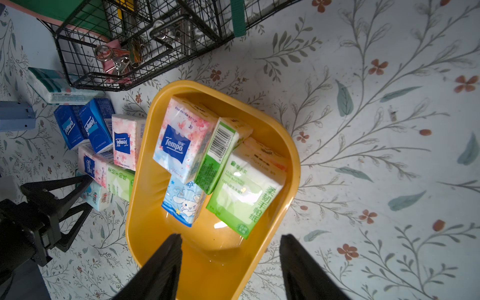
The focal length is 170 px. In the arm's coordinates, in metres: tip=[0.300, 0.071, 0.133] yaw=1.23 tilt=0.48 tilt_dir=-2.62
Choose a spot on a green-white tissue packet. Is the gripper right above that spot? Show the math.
Green-white tissue packet: at (250, 183)
Going straight down, the gripper lands at: (259, 195)
Error right in the picture ≈ -0.008 m
Error up in the picture ≈ 0.009 m
Picture right, in the arm's axes = (cos(yaw), sin(yaw)) = (cos(1.23), sin(1.23)) = (0.334, 0.942)
Picture up, in the arm's axes = (-sin(yaw), cos(yaw)) = (-0.942, 0.334)
Move = error right × picture right + error up × picture up = -0.008 × (0.334, 0.942) + 0.009 × (-0.942, 0.334) = (-0.011, -0.005) m
Goal = tip + move = (0.300, 0.071) + (-0.011, -0.005) = (0.289, 0.066) m
Distance to move = √((-0.011)² + (-0.005)²) = 0.012 m
Lined up (within 0.02 m)? 0.012 < 0.02, so yes
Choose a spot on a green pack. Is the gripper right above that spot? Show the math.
Green pack: at (232, 130)
Going straight down, the gripper lands at: (259, 195)
Error right in the picture ≈ -0.030 m
Error up in the picture ≈ 0.053 m
Picture right, in the arm's axes = (cos(yaw), sin(yaw)) = (cos(1.23), sin(1.23)) = (0.334, 0.942)
Picture up, in the arm's axes = (-sin(yaw), cos(yaw)) = (-0.942, 0.334)
Move = error right × picture right + error up × picture up = -0.030 × (0.334, 0.942) + 0.053 × (-0.942, 0.334) = (-0.060, -0.011) m
Goal = tip + move = (0.300, 0.071) + (-0.060, -0.011) = (0.240, 0.060) m
Distance to move = √((-0.060)² + (-0.011)²) = 0.061 m
Lined up (within 0.02 m)? 0.061 ≥ 0.02, so no
